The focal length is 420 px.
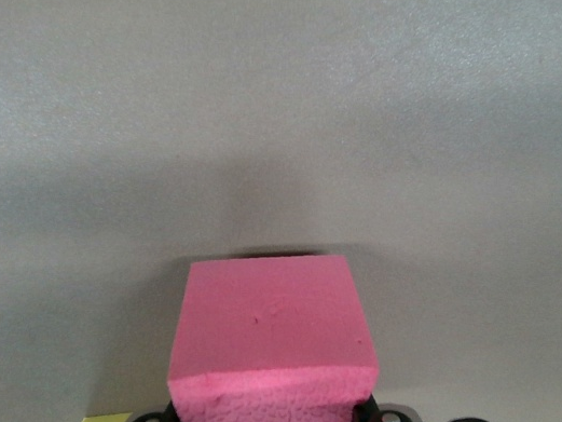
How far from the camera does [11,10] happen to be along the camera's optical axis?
0.164 m

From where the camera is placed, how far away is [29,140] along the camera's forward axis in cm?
17.4

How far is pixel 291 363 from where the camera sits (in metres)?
0.110

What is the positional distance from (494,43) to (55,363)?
0.236 m

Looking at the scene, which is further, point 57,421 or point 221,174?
point 57,421

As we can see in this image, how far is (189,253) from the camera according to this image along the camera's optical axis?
0.598 ft

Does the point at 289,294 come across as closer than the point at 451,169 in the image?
Yes

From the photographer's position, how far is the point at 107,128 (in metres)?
0.172

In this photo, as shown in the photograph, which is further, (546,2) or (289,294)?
(546,2)

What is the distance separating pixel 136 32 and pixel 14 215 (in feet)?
0.298

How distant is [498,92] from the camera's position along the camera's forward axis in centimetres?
17.0

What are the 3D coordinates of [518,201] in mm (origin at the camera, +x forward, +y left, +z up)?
(179, -105, 4)

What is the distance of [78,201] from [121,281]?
0.038 metres

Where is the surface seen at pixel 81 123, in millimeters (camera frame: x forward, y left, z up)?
(172, 80, 35)

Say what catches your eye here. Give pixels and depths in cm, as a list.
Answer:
- red block (269, 368): 10.8 cm

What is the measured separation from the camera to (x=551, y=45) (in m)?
0.166

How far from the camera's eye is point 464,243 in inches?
7.21

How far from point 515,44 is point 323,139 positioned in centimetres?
8.7
